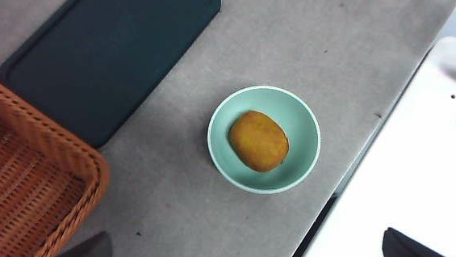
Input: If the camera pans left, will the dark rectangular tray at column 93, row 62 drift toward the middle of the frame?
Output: yes
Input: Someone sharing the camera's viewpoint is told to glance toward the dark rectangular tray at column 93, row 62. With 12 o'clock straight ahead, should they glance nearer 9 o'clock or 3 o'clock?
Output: 9 o'clock
